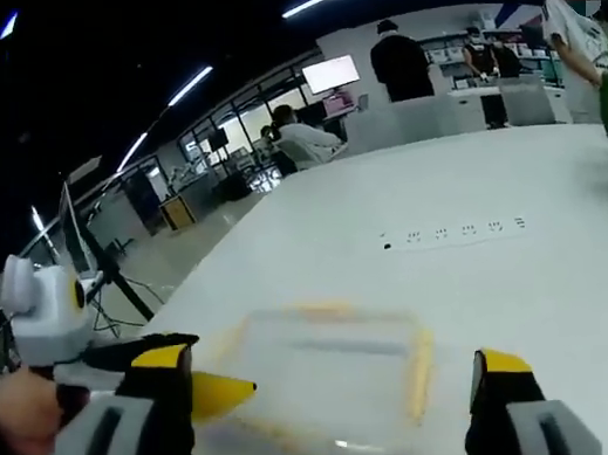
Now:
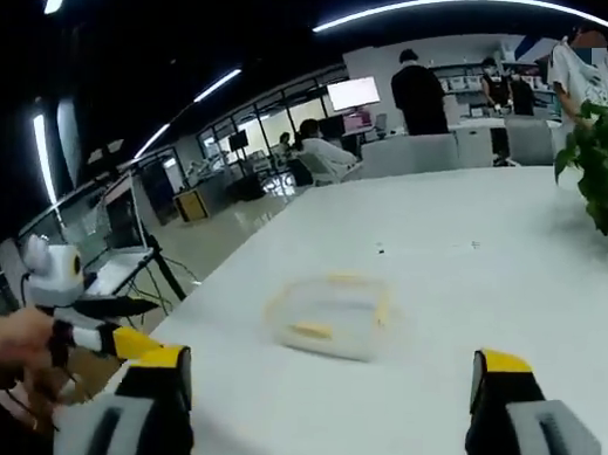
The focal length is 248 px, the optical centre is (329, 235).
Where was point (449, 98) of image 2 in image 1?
[434, 67]
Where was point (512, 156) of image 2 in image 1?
[510, 121]
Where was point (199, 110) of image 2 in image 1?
[175, 114]
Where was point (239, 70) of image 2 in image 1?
[211, 67]
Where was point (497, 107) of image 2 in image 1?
[483, 75]
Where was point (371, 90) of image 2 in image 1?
[350, 69]
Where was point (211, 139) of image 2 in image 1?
[192, 143]
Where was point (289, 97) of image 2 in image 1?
[267, 91]
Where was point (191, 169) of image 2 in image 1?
[174, 175]
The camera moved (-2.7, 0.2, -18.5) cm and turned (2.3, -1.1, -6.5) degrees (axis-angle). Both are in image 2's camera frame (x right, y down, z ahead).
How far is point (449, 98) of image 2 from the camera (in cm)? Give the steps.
Match in image 1: (434, 67)
Lens distortion: too large to triangulate
Depth by eye ≈ 217.3 cm
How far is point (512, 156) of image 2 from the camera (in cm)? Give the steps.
Match in image 1: (510, 121)
Lens distortion: too large to triangulate
Depth by eye ≈ 141.3 cm
